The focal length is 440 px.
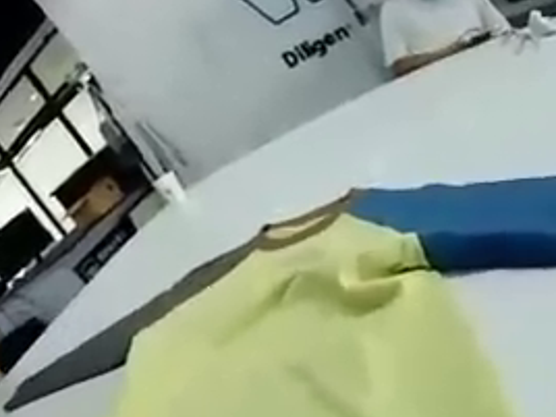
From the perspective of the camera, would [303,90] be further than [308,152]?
Yes

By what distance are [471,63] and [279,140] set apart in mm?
573

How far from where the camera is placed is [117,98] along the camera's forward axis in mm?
2866

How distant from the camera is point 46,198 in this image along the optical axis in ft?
14.085

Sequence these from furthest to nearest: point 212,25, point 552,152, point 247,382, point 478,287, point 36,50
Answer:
point 36,50 > point 212,25 > point 552,152 > point 247,382 > point 478,287

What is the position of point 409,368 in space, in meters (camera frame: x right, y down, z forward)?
(0.076, 0.085, 0.227)

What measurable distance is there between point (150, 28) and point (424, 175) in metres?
2.777

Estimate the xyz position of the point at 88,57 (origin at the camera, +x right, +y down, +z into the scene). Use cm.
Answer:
(-128.4, -115.2, 281.7)

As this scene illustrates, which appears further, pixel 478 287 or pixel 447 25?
pixel 447 25

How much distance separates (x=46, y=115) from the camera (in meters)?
3.889

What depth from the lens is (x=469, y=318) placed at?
242 millimetres

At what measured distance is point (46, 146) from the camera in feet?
13.228

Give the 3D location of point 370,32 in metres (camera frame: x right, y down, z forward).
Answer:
(0.599, -1.116, 2.556)

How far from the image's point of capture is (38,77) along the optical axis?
373.5 cm

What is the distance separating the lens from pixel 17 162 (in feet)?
13.712

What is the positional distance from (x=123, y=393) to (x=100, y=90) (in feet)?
9.176

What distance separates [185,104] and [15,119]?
2.324m

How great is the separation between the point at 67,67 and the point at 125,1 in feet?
4.349

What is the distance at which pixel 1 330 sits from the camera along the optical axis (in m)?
2.650

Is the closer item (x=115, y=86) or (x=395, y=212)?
(x=395, y=212)

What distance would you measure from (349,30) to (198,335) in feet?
8.621

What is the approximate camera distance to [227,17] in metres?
2.721

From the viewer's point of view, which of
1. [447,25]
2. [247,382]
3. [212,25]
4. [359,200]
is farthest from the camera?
[212,25]
